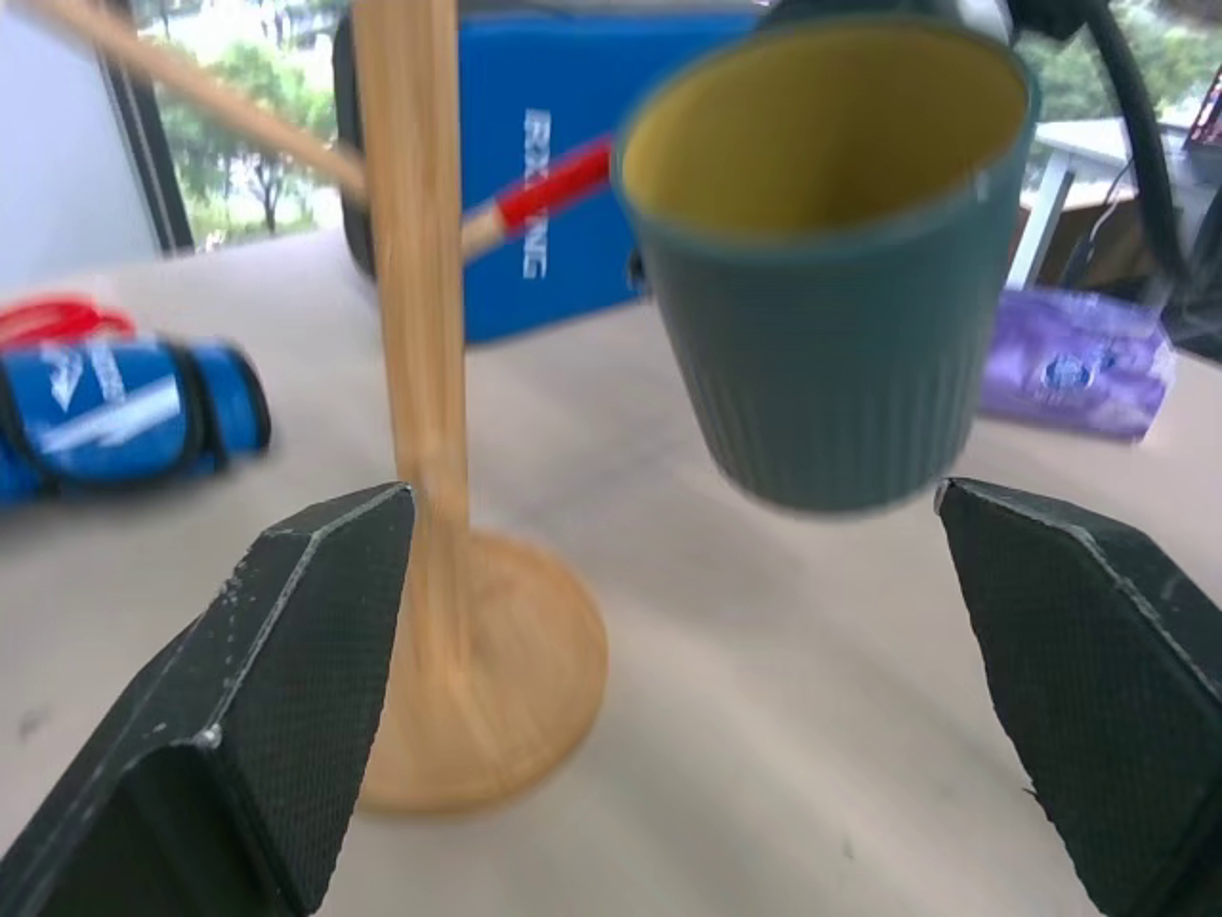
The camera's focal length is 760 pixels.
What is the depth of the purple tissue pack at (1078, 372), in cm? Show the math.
Physical span: about 8.1 cm
Endpoints: (1069, 428), (1092, 294)
Span in the image = sqrt((1092 - 1069)^2 + (428 - 294)^2) = 136 px
Distance = focal length * physical span / span in the image = 760 * 8.1 / 136 = 45.3 cm
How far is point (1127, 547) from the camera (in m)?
0.072
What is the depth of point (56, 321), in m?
0.423
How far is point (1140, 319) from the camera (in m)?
0.429
